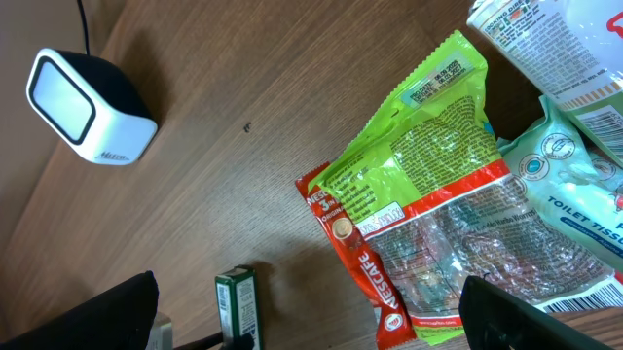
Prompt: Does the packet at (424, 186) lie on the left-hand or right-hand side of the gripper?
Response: Right.

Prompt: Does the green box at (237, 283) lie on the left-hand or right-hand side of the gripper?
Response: Left.

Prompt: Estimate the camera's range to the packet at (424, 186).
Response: 189 millimetres.

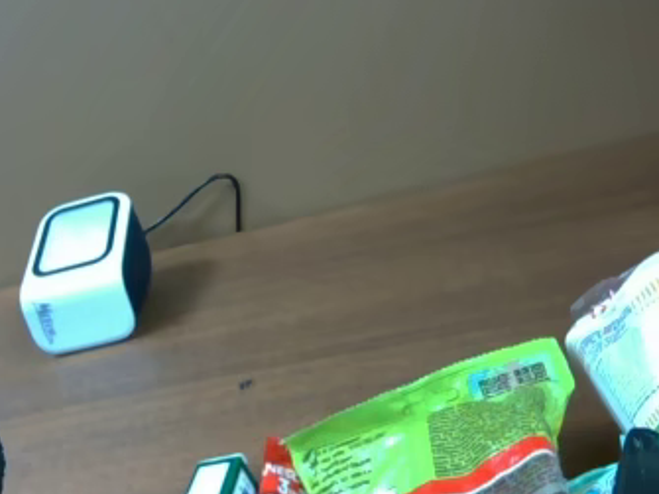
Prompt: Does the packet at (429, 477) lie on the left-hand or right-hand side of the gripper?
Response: Right.

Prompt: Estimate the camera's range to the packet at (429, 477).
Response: 264 millimetres.

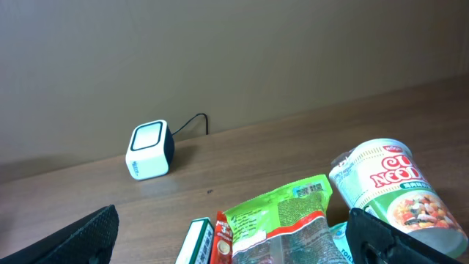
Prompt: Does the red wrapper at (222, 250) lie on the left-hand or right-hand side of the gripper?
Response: Left.

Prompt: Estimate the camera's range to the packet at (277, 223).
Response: 267 millimetres.

